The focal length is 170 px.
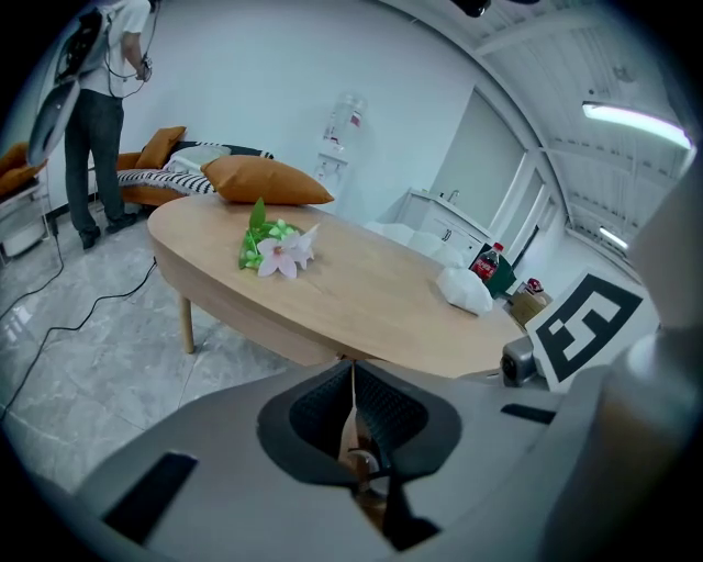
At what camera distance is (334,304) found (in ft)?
0.610

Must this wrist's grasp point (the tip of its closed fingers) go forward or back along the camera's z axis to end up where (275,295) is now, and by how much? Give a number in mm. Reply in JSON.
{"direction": "forward", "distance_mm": 52}

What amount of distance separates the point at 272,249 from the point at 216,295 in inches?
3.49

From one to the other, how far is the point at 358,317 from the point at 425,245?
1.184 metres

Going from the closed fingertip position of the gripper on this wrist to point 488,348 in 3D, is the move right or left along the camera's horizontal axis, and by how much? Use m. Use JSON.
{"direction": "right", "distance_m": 0.219}

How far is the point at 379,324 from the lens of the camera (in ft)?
0.606

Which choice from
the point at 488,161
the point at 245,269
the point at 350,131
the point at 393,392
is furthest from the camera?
the point at 488,161

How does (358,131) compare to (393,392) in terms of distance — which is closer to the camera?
(393,392)

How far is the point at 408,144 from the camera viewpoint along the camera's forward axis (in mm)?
1348

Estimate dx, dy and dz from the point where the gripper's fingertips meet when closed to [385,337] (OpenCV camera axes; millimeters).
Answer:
(28, 6, 61)

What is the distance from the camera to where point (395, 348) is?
6.40 inches

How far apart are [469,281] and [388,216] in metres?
1.668

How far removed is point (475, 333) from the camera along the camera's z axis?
9.69 inches

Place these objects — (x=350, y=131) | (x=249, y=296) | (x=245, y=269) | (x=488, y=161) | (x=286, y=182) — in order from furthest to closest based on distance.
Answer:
1. (x=488, y=161)
2. (x=350, y=131)
3. (x=286, y=182)
4. (x=245, y=269)
5. (x=249, y=296)

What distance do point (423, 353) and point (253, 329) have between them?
232 mm

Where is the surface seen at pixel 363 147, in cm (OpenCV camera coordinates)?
(10.9, -128.0, 132.8)

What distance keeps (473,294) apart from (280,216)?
0.454 metres

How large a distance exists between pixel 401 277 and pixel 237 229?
313mm

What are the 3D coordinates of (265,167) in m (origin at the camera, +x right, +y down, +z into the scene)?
(-0.205, -0.272, 0.323)

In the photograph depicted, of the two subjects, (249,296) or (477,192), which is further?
(477,192)

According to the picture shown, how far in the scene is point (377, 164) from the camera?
4.712 feet

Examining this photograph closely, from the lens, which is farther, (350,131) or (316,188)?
(350,131)

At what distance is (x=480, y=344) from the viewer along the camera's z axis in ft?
0.730

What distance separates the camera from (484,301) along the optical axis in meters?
0.271

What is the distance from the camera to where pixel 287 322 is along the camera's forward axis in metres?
0.148

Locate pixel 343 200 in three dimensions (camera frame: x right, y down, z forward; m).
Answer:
(-0.085, -0.838, 1.602)

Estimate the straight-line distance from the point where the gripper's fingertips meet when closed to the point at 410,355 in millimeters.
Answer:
78
